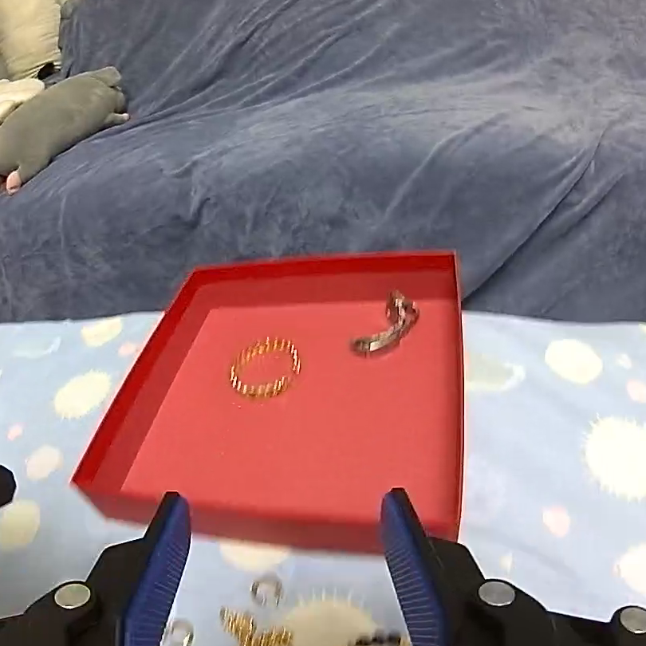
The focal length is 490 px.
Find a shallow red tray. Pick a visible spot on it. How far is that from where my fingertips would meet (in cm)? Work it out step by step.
Where the fingertips would meet: pixel (287, 507), depth ≈ 12.9 cm
Shallow red tray: pixel (297, 467), depth ≈ 32.6 cm
Ahead = object depth − fingertip depth = 32.6 − 12.9 = 19.7 cm
Right of the fingertips ≈ 0.9 cm
Down from the fingertips ≈ 2.8 cm
Straight-line distance = √(ahead² + right² + down²) = √(19.7² + 0.9² + 2.8²) = 19.9 cm
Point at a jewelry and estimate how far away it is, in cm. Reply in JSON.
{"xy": [258, 391], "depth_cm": 38.2}
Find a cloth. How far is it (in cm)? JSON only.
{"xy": [550, 96], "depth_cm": 72.8}
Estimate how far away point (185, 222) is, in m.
0.880
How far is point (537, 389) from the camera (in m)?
0.323
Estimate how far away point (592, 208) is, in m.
0.638
